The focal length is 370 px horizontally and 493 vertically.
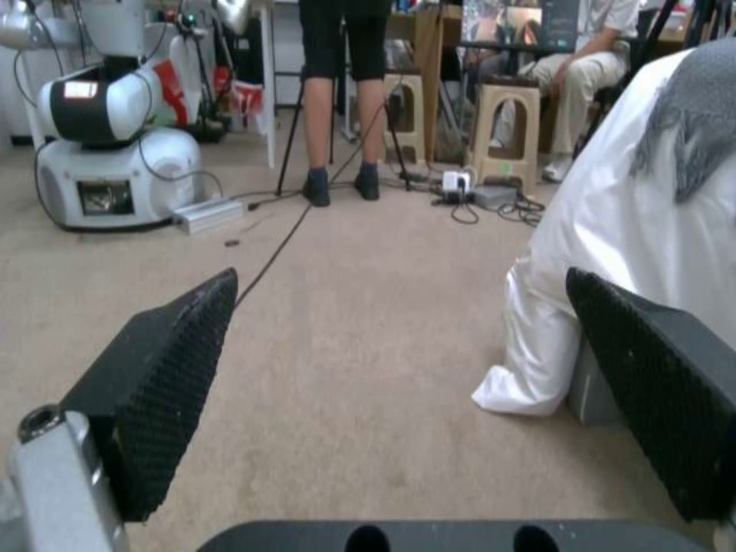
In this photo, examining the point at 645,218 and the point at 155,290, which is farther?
the point at 155,290

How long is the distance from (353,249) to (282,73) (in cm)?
231.9

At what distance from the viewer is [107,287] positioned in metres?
1.081

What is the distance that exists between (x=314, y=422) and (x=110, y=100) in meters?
1.043

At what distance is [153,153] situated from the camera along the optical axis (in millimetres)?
1323

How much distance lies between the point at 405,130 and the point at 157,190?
1433 millimetres

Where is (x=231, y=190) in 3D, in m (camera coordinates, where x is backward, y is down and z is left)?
(-1.795, -0.312, 0.664)

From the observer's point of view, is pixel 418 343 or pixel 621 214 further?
pixel 418 343

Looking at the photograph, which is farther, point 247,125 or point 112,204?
point 247,125

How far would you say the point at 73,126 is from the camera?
1175 mm

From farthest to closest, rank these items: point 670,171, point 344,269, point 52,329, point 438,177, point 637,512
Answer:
1. point 438,177
2. point 344,269
3. point 52,329
4. point 637,512
5. point 670,171

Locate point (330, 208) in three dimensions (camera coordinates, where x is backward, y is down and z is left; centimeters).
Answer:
(-168.5, -23.0, 17.4)

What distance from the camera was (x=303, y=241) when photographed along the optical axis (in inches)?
55.25

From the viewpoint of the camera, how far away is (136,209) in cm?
133.8

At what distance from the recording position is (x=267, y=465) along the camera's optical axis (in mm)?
668

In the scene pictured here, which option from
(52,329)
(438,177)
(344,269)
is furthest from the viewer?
(438,177)

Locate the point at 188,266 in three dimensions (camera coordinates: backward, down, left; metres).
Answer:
(-1.204, -0.027, 0.581)

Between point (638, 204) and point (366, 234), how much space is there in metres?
1.011

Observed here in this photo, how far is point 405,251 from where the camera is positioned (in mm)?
1368

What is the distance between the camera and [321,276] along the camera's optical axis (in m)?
1.201

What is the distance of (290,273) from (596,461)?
2.923 ft

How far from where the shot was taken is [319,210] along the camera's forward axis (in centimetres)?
165.6

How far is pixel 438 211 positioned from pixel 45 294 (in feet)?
4.646
